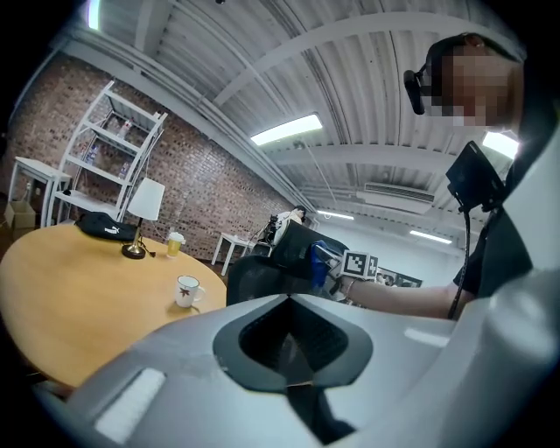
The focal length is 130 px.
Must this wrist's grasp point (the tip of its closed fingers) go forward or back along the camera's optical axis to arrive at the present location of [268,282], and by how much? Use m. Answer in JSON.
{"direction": "forward", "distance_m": 0.232}

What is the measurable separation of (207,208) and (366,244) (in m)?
4.714

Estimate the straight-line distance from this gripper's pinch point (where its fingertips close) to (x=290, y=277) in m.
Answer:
0.307

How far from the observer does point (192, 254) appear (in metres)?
2.292

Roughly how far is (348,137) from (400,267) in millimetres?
4122

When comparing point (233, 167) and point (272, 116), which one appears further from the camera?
point (233, 167)

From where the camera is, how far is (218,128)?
2037 millimetres

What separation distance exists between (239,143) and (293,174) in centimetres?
171.6

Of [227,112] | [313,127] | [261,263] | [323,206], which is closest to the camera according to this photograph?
[261,263]

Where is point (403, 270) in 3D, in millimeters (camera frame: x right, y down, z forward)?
(3781, 1396, 3248)

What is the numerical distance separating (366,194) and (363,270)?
112.12 inches

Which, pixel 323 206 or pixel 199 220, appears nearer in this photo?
pixel 199 220

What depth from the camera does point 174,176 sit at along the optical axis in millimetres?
1763

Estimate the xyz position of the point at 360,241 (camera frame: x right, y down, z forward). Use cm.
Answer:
(262.4, 51.4, 419.4)

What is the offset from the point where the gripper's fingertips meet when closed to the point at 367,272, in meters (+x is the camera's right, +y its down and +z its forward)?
(0.196, 0.059, 0.175)

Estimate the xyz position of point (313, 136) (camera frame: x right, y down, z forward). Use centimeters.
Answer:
(50.8, -162.2, 204.8)

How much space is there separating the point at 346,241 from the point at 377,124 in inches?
149.45

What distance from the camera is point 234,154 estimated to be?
245.8 cm

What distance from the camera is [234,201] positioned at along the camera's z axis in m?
2.806

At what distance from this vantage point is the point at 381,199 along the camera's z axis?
240.5 centimetres

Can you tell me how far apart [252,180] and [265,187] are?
0.456 metres

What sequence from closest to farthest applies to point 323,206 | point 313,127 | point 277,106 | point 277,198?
point 313,127 → point 277,106 → point 277,198 → point 323,206

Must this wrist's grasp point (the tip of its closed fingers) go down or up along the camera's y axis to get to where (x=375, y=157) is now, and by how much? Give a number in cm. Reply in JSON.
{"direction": "up", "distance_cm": 111.2}

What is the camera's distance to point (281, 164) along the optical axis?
279.7 cm

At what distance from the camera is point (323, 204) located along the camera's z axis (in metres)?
4.711

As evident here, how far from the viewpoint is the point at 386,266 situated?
11.826 ft

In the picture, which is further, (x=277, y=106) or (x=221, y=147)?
(x=221, y=147)
